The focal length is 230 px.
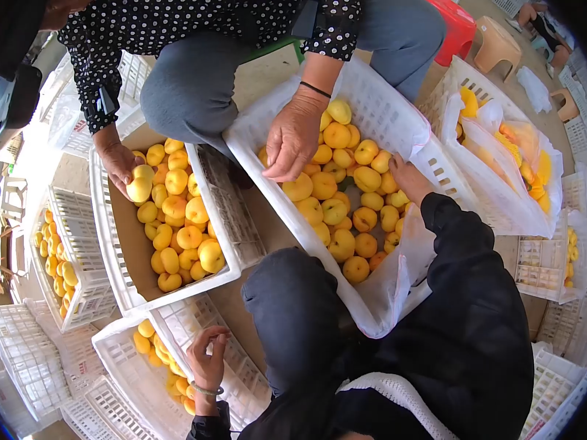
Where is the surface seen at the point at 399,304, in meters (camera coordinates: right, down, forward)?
(0.182, 0.142, 0.334)

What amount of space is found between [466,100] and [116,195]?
1045 mm

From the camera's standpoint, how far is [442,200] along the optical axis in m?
0.36

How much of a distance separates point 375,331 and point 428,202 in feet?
0.88

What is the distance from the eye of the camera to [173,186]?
22.12 inches

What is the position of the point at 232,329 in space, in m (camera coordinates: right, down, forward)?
(-0.208, 0.381, 0.694)

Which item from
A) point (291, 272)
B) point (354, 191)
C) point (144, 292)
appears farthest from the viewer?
point (354, 191)

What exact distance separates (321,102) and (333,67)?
62mm

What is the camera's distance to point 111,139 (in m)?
0.34

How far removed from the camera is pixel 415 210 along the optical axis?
1.627 feet

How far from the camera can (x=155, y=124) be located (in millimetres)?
246

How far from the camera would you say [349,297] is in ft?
1.19

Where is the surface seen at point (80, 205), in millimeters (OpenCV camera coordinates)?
(-894, -71, 627)

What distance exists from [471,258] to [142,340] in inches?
32.60

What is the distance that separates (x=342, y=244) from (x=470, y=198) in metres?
0.34

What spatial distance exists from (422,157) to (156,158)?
74.2 centimetres

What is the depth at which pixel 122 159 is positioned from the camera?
35.4 cm

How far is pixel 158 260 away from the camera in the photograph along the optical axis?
0.56 metres

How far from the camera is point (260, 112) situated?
0.43 meters

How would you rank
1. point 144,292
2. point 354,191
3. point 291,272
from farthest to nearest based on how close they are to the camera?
1. point 354,191
2. point 144,292
3. point 291,272

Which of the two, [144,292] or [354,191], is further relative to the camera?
[354,191]

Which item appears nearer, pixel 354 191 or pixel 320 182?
pixel 320 182
